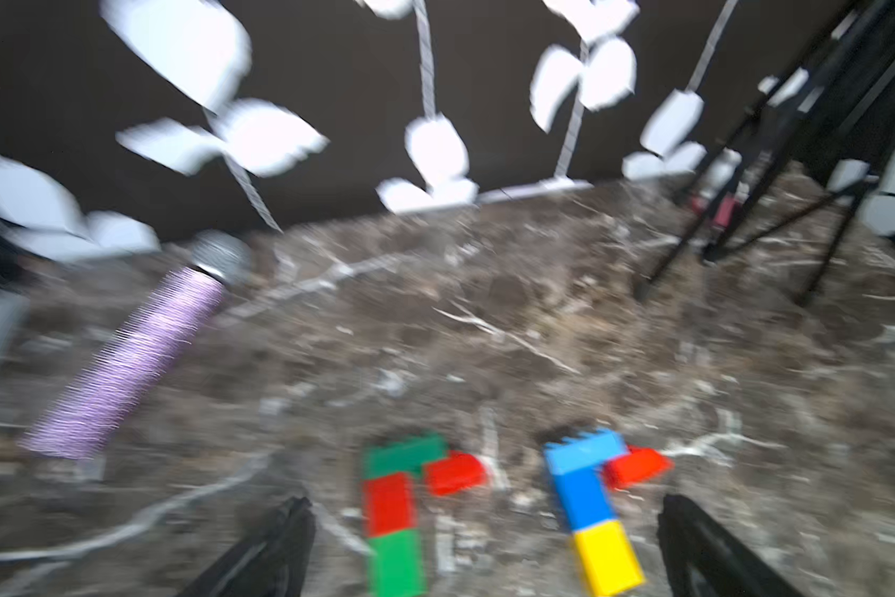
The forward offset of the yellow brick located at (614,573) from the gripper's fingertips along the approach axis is 8.5 centimeters.
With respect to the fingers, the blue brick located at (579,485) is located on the right.
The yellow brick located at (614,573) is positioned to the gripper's right.
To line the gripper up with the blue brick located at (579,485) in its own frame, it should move 8.0 centimeters to the right and 16.1 centimeters down.
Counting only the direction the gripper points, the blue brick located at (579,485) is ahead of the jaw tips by 13.5 centimeters.
